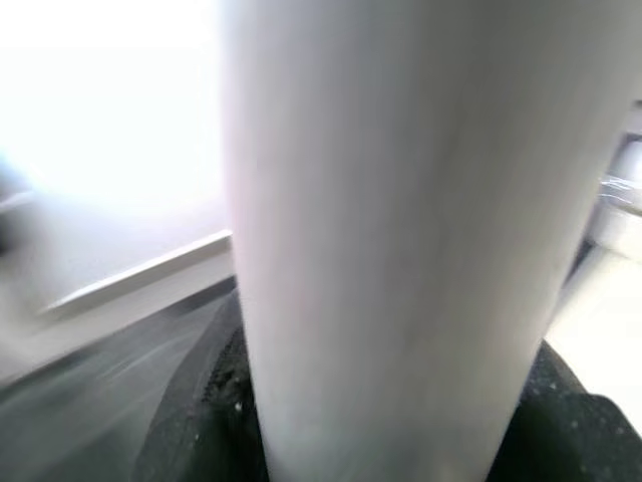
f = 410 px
Please report the distance between the lens and the leg seen at 381,231. I need it in mm.
Answer: 48 millimeters
At what distance from the camera does the point at 272,421 appear in mm?
Answer: 58 millimeters
I'd like to know the distance between the point at 272,421 and the leg seen at 381,231. I need it in mm.
Answer: 32 millimeters
Measure the point at 214,365 to the point at 114,363, straight line. I need it in mm.
Answer: 212 millimeters
The point at 114,363 and the point at 545,374: which is further from the camera?
Answer: The point at 114,363
